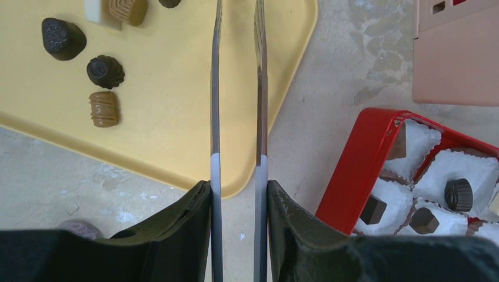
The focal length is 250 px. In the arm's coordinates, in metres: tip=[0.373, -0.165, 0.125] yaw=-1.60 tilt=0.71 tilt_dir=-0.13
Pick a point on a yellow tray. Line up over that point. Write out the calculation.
Yellow tray: pixel (156, 144)
Spot straight below the gripper: (235, 154)
Offset right in the image ≈ -0.076 m
Offset up in the image ≈ 0.011 m
Image right, in the arm's axes = (cos(yaw), sin(yaw)) = (cos(-1.60), sin(-1.60)) = (-0.029, -1.000)
Image up, in the arm's axes = (-sin(yaw), cos(yaw)) = (1.000, -0.029)
Move = offset right · image right + offset up · image up = -0.076 · (-0.029, -1.000) + 0.011 · (1.000, -0.029) = (0.013, 0.076) m
Goal = tip + move = (0.373, -0.165) + (0.013, 0.076) = (0.386, -0.089) m
Length of the move = √(0.013² + 0.076²) = 0.077 m
Lined up before the move (within 0.02 m)? 0.077 ≥ 0.02, so no
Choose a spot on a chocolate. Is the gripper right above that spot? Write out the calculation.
Chocolate: pixel (65, 38)
Spot straight below the gripper: (235, 154)
Offset right in the image ≈ -0.141 m
Offset up in the image ≈ 0.101 m
Image right, in the arm's axes = (cos(yaw), sin(yaw)) = (cos(-1.60), sin(-1.60)) = (-0.029, -1.000)
Image up, in the arm's axes = (-sin(yaw), cos(yaw)) = (1.000, -0.029)
Move = offset right · image right + offset up · image up = -0.141 · (-0.029, -1.000) + 0.101 · (1.000, -0.029) = (0.105, 0.138) m
Goal = tip + move = (0.373, -0.165) + (0.105, 0.138) = (0.478, -0.027) m
Length of the move = √(0.105² + 0.138²) = 0.173 m
Lined up (within 0.02 m)? 0.173 ≥ 0.02, so no
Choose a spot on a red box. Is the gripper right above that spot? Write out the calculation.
Red box: pixel (375, 131)
Spot straight below the gripper: (235, 154)
Offset right in the image ≈ 0.121 m
Offset up in the image ≈ 0.027 m
Image right, in the arm's axes = (cos(yaw), sin(yaw)) = (cos(-1.60), sin(-1.60)) = (-0.029, -1.000)
Image up, in the arm's axes = (-sin(yaw), cos(yaw)) = (1.000, -0.029)
Move = offset right · image right + offset up · image up = 0.121 · (-0.029, -1.000) + 0.027 · (1.000, -0.029) = (0.023, -0.122) m
Goal = tip + move = (0.373, -0.165) + (0.023, -0.122) = (0.396, -0.287) m
Length of the move = √(0.023² + (-0.122)²) = 0.124 m
Lined up (within 0.02 m)? 0.124 ≥ 0.02, so no
